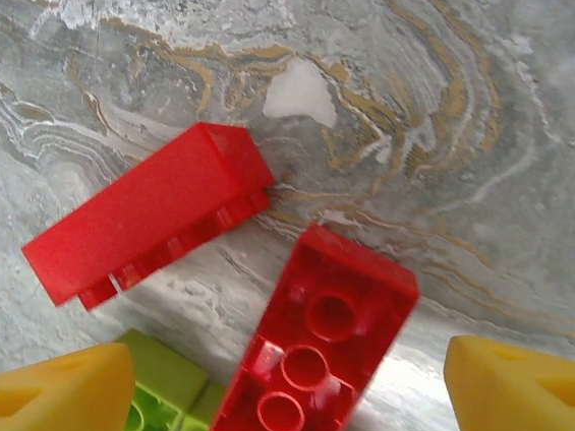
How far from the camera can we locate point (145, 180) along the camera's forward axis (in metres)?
0.094

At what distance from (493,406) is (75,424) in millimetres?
77

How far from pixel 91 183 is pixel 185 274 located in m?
0.045

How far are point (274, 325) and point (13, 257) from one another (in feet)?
0.359

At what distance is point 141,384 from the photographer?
0.114 m

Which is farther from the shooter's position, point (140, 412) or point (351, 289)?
point (140, 412)

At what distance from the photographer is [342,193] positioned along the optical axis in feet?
0.378

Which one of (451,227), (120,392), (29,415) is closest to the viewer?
(29,415)

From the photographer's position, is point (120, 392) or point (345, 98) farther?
point (345, 98)

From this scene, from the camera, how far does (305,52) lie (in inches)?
4.37

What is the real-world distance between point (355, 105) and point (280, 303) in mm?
58

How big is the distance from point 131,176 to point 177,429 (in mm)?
75

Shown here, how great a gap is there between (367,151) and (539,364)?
0.210ft

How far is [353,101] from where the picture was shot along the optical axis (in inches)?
4.34

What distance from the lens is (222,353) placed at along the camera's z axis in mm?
133

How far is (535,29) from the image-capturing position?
9.8 centimetres

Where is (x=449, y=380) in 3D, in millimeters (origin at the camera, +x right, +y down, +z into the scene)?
(37, 38, 92)

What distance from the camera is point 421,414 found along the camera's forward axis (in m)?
0.121

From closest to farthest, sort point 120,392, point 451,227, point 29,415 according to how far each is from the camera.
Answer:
point 29,415, point 120,392, point 451,227

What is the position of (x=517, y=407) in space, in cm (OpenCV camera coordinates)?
(3.9, 3.2, 6.7)

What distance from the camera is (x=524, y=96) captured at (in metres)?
0.101

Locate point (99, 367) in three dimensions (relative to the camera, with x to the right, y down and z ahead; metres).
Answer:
(-0.038, 0.030, 0.079)

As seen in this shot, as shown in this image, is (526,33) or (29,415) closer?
(29,415)
